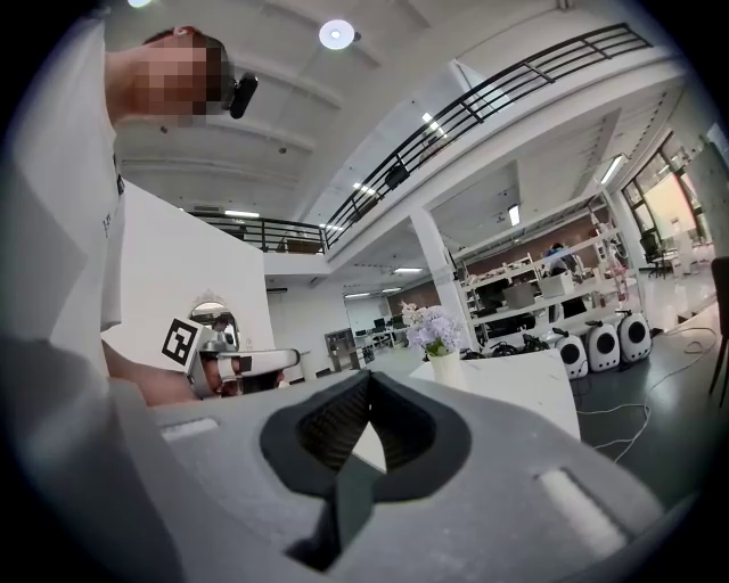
Between the surface at [246, 262] and the surface at [351, 239], the greater distance from the camera belongs to the surface at [351, 239].
Measured from the camera, the surface at [509, 391] is 41 centimetres away.
The z-distance from the camera to the surface at [444, 260] is 199 centimetres.
As the crow flies, the surface at [246, 262] to the surface at [444, 260] is 218 centimetres.
